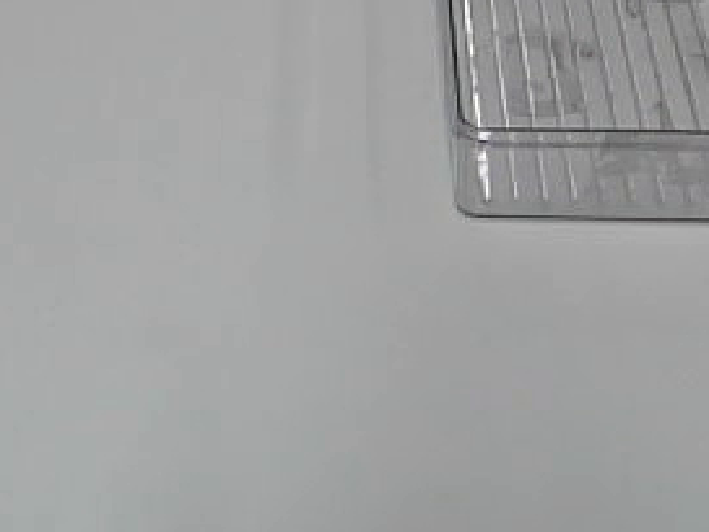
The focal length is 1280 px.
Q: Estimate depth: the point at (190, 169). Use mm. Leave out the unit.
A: 488
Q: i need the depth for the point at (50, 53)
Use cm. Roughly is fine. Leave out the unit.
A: 53
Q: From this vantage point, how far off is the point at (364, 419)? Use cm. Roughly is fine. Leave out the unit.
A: 42
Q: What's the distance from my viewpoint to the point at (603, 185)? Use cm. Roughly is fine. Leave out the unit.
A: 47
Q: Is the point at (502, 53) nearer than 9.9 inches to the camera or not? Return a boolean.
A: False
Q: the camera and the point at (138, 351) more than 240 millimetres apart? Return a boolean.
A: True
